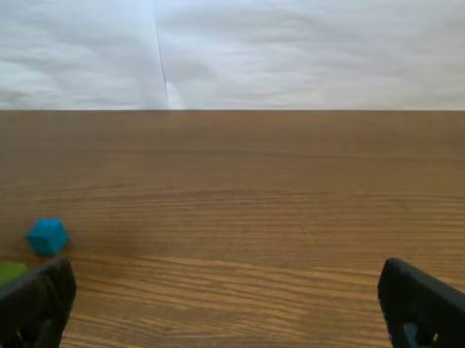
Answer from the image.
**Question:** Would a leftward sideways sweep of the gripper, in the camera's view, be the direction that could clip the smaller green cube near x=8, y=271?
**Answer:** Yes

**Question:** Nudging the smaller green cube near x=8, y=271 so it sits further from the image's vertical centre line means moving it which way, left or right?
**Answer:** Left

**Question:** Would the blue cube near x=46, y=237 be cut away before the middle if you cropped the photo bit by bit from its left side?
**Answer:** Yes

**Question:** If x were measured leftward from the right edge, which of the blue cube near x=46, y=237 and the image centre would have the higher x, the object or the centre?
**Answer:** The object

